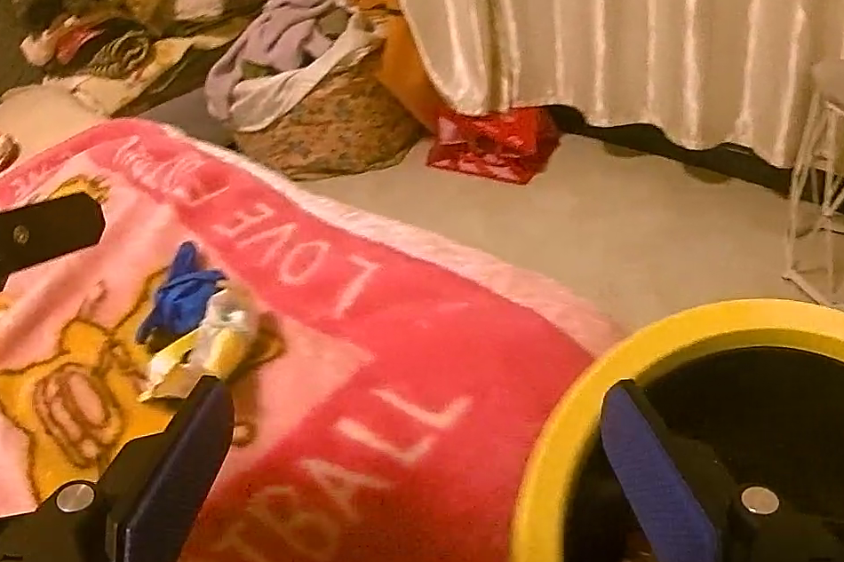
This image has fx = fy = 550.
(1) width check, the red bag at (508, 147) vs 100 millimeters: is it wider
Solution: yes
